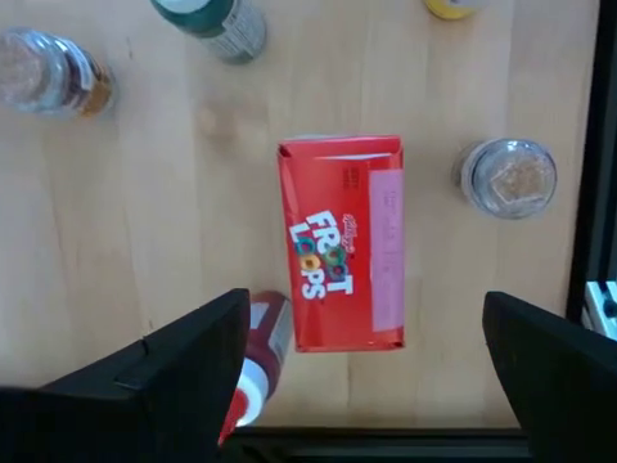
To grasp the red box, the gripper must open about 38 millimetres.
The red box sits 133 millimetres from the camera.
The maximum extent of the red box is roughly 72 millimetres.
